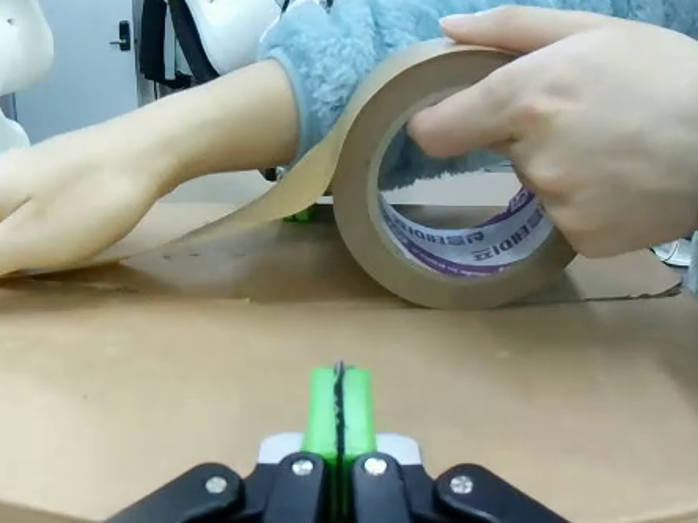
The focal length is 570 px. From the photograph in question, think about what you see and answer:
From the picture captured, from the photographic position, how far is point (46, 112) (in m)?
3.328

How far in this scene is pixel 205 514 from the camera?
9.2cm

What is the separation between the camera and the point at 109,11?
308.8 cm

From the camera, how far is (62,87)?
10.716 feet

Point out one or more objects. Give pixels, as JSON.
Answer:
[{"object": "tape roll", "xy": [434, 168]}]
